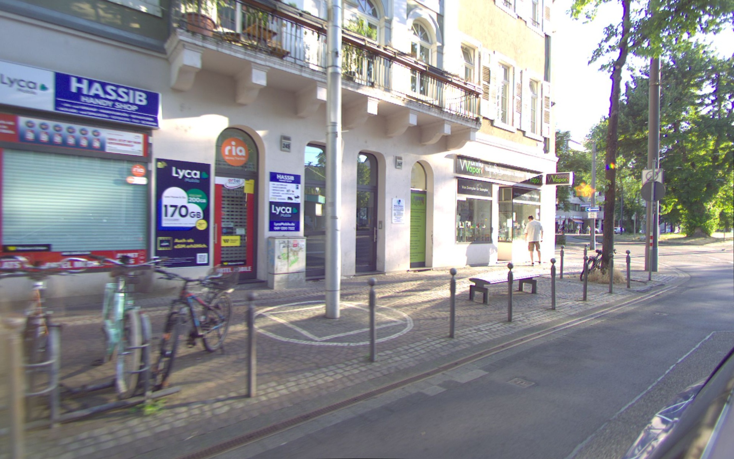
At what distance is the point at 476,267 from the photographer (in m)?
12.4

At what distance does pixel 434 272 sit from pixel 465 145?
4.55 m

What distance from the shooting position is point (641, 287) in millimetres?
9524

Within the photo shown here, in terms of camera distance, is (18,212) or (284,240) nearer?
(18,212)

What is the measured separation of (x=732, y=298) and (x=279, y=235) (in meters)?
10.0

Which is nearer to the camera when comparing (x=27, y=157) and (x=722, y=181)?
(x=27, y=157)

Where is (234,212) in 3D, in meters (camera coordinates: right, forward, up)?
(-2.92, 8.70, 0.27)

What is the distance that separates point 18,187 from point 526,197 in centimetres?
1577

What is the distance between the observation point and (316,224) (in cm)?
1075

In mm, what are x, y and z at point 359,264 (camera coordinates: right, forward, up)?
(-81, 10508, -1062)

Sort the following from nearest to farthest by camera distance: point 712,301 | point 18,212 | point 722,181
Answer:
1. point 18,212
2. point 712,301
3. point 722,181

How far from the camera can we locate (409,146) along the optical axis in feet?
36.9

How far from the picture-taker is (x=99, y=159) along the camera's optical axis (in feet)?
21.6

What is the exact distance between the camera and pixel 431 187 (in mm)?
12109

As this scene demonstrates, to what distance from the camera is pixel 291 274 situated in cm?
851

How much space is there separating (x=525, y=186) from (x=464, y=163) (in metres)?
4.42

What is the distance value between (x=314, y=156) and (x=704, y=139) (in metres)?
40.3

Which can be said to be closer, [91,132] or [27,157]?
[27,157]

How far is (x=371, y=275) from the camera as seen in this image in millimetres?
10117

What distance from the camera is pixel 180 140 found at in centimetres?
733

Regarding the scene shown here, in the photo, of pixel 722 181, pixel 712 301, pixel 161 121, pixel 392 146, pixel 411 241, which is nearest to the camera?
pixel 161 121

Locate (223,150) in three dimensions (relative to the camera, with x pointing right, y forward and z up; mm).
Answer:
(-2991, 8167, 1555)

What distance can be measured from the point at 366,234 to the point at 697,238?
4074 centimetres
